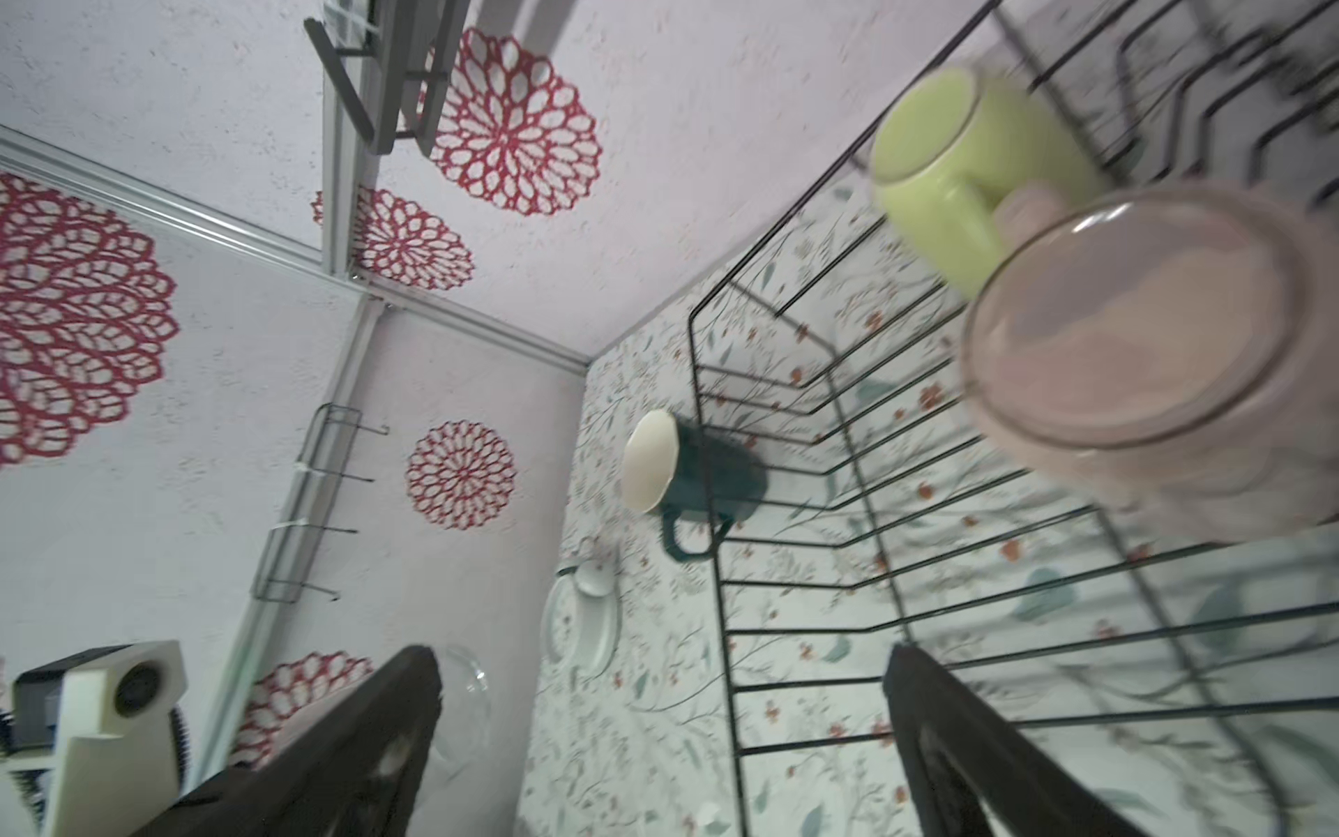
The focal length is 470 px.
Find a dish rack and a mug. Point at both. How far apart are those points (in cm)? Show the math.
Dish rack: at (825, 326), depth ≈ 41.7 cm
Mug: at (667, 448), depth ≈ 38.8 cm
Gap in the image plane ≈ 17.3 cm
Depth gap = 41.7 − 38.8 = 2.9 cm
Straight-line distance = √(gap in the image plane² + depth gap²) = √(17.3² + 2.9²) = 17.5 cm
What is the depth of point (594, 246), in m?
0.645
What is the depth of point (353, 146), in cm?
49.9
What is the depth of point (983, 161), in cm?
20.6
